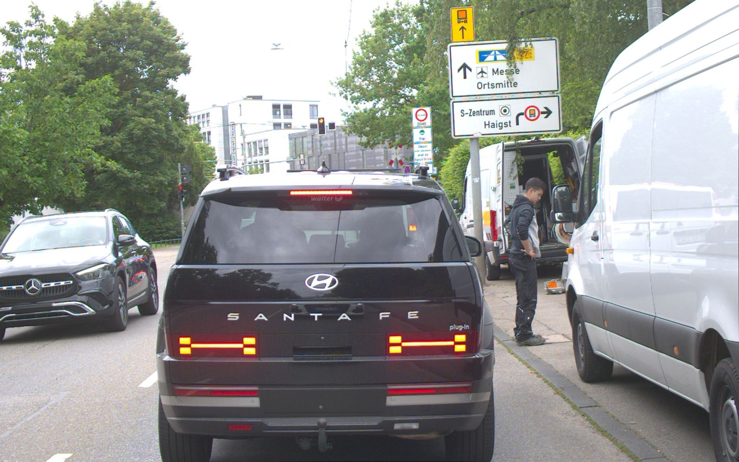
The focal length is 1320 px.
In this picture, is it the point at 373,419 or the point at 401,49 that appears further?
the point at 401,49

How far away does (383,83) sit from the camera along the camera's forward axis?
6395 centimetres

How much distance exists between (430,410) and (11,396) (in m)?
5.39

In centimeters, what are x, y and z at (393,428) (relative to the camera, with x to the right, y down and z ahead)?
(13, 102, 668)

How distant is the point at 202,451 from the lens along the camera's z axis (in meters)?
7.35

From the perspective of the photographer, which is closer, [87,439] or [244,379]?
[244,379]

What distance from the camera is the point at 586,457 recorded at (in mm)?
8046

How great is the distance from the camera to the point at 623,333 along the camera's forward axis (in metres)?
9.18

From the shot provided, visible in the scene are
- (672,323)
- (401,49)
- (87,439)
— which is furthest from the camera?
(401,49)

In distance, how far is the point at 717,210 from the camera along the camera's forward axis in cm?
666

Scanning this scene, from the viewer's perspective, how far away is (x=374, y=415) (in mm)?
6657

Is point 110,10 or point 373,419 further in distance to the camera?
point 110,10

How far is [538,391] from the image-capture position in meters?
10.9

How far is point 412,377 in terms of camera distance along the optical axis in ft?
21.7

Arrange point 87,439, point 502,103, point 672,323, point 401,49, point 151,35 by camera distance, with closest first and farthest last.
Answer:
point 672,323
point 87,439
point 502,103
point 151,35
point 401,49

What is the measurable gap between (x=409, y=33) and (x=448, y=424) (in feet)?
191

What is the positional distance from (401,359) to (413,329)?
0.23 m

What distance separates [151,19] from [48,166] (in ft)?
77.1

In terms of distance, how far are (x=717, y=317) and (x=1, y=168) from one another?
29.3 meters

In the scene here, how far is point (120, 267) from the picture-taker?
1677cm

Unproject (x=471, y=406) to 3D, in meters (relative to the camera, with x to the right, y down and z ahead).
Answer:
(0.52, 0.90, 6.64)

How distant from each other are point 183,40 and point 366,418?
55.1m

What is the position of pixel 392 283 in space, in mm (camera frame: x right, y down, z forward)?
(130, 288, 6645)
